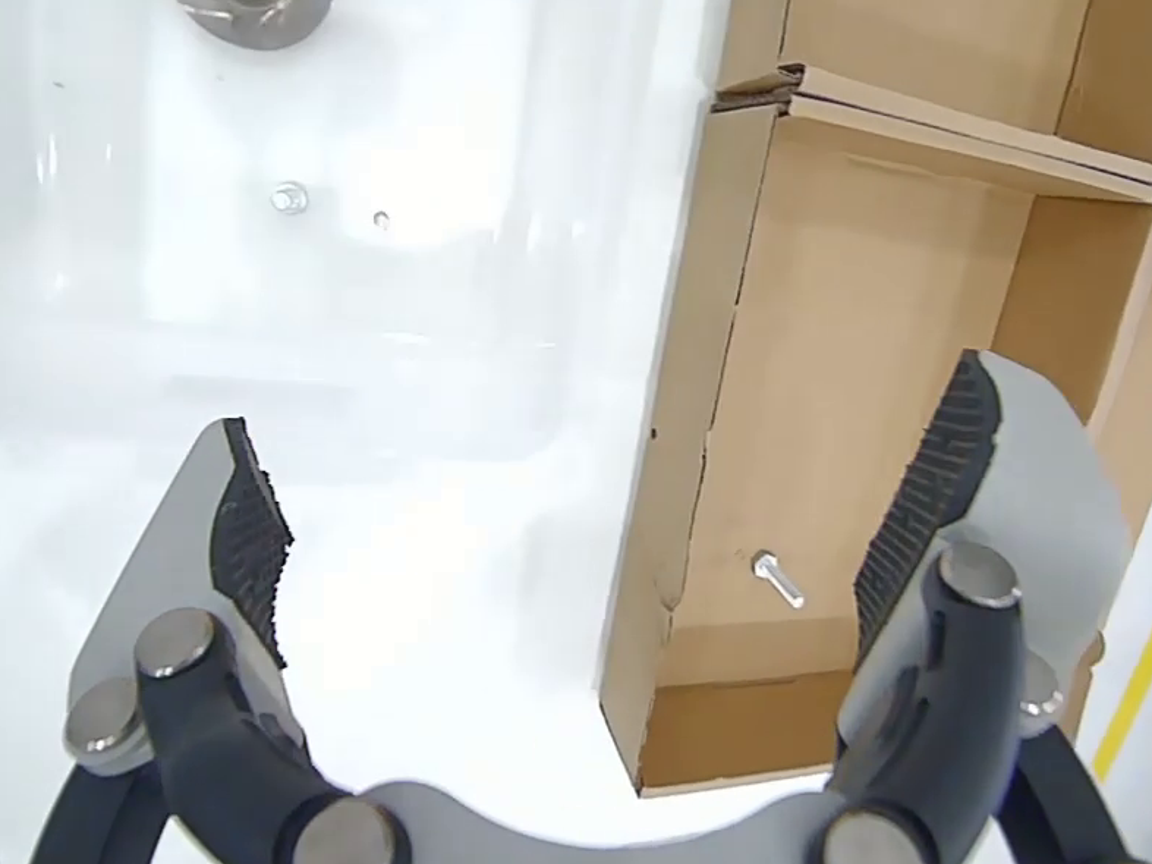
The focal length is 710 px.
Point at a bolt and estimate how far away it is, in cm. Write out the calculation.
Location: (776, 577)
Edge pixels: (754, 555), (803, 605)
Size in the image = √((803 - 754)² + (605 - 555)²) = 70 px
Physical size ≈ 4.1 cm
Depth = focal length × physical size / size in the image = 710 × 4.1 / 70 = 41.6 cm
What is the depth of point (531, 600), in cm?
36.3
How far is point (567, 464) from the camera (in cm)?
34.5
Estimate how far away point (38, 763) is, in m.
0.320
